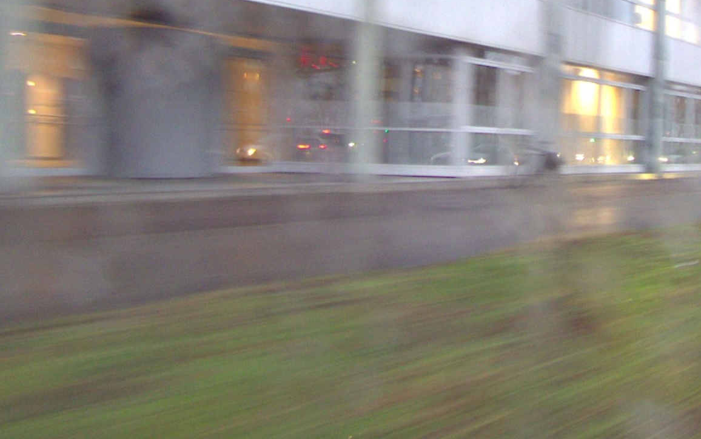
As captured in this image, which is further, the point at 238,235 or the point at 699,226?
the point at 699,226

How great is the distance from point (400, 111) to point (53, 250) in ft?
27.8

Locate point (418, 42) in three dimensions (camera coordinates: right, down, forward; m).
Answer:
(1.46, -3.63, 12.51)

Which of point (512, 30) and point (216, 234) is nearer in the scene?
point (216, 234)

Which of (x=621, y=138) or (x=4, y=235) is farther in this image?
(x=621, y=138)

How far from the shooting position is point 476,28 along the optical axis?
12211mm

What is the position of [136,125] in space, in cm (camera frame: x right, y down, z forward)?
(-360, -155, 1069)

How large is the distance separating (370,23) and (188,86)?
338 centimetres

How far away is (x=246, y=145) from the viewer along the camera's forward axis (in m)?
19.6

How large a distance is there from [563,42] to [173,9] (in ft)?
29.2

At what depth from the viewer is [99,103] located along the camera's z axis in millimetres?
11056

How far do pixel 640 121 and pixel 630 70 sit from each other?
168cm

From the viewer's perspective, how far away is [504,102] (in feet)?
43.4

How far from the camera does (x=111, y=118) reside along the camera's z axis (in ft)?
35.5

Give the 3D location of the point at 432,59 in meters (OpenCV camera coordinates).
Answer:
(1.78, -3.35, 12.78)

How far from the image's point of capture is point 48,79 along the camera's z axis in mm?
16581

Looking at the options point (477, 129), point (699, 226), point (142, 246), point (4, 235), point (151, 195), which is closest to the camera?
point (142, 246)

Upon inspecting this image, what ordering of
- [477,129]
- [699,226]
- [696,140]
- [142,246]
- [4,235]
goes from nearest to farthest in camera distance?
[142,246] < [4,235] < [699,226] < [477,129] < [696,140]

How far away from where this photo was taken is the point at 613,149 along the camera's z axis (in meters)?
16.6

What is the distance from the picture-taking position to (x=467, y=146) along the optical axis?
12639mm

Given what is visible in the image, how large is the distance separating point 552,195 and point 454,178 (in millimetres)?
2062

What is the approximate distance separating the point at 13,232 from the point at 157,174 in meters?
4.76

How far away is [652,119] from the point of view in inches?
660
